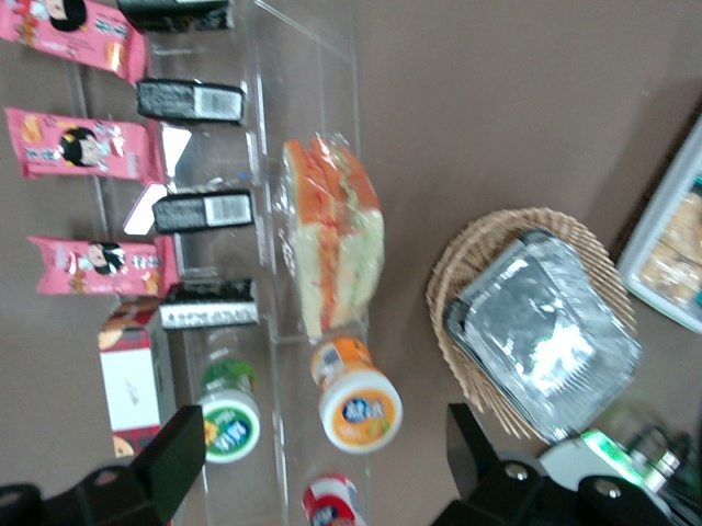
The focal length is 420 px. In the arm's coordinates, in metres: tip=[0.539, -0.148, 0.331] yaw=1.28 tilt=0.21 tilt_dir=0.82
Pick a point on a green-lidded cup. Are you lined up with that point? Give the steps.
Green-lidded cup: at (228, 421)
Spot straight below the gripper: (304, 300)
Offset right in the picture ≈ -0.062 m
Offset up in the picture ≈ -0.102 m
Picture right, in the arm's axes = (cos(yaw), sin(yaw)) = (cos(1.28), sin(1.28)) = (0.287, 0.958)
Picture up, in the arm's axes = (-sin(yaw), cos(yaw)) = (-0.958, 0.287)
Move = offset right × picture right + offset up × picture up = -0.062 × (0.287, 0.958) + (-0.102) × (-0.958, 0.287) = (0.080, -0.089) m
Target = tip + move = (0.539, -0.148) + (0.080, -0.089) = (0.619, -0.237) m
Distance to move = √(0.080² + (-0.089)²) = 0.120 m
Lined up (within 0.02 m)? 0.120 ≥ 0.02, so no
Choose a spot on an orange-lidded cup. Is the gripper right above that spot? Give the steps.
Orange-lidded cup: at (357, 409)
Spot straight below the gripper: (304, 300)
Offset right in the picture ≈ 0.029 m
Offset up in the picture ≈ -0.070 m
Picture right, in the arm's axes = (cos(yaw), sin(yaw)) = (cos(1.28), sin(1.28)) = (0.287, 0.958)
Picture up, in the arm's axes = (-sin(yaw), cos(yaw)) = (-0.958, 0.287)
Move = offset right × picture right + offset up × picture up = 0.029 × (0.287, 0.958) + (-0.070) × (-0.958, 0.287) = (0.075, 0.008) m
Target = tip + move = (0.539, -0.148) + (0.075, 0.008) = (0.614, -0.140) m
Distance to move = √(0.075² + 0.008²) = 0.075 m
Lined up (within 0.02 m)? 0.075 ≥ 0.02, so no
